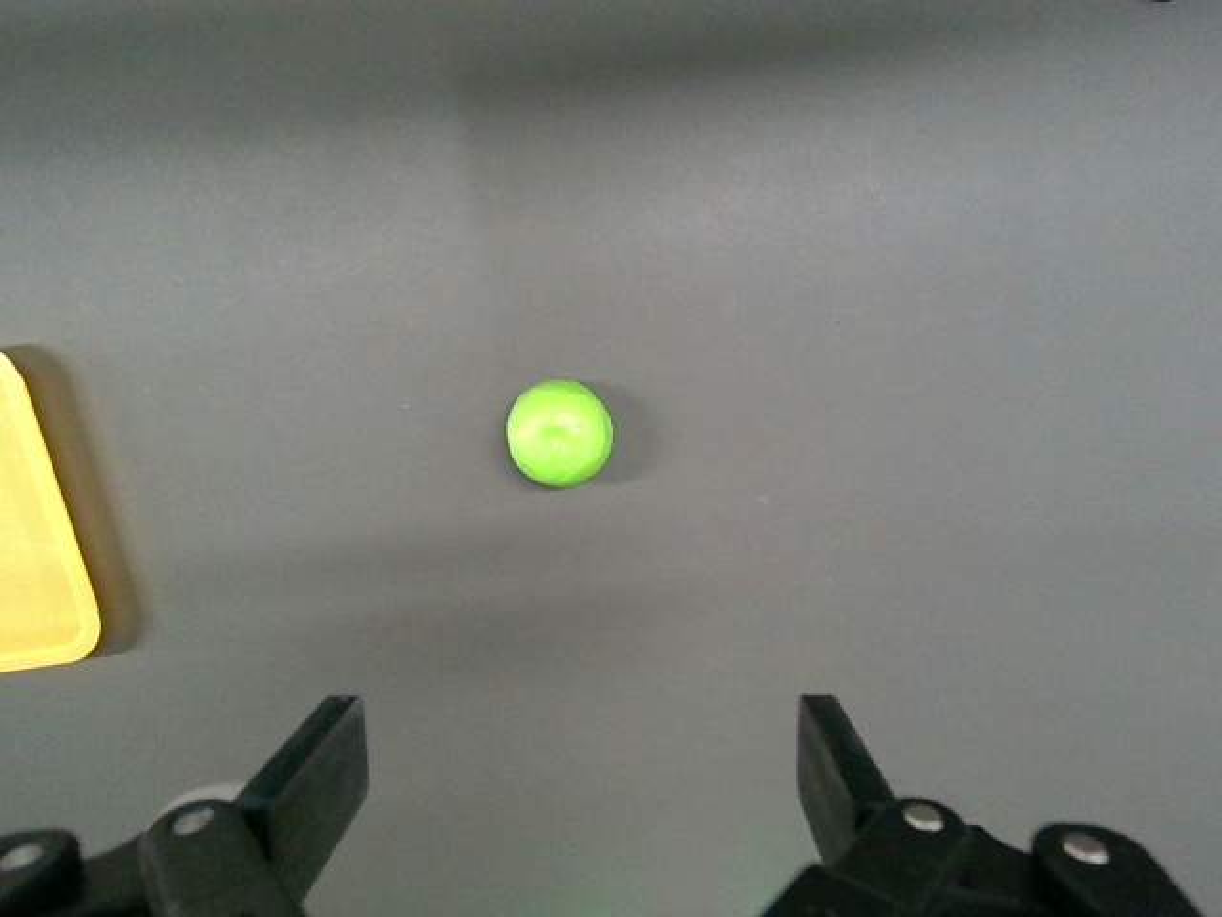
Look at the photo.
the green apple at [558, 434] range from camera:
519 millimetres
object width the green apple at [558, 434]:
77 millimetres
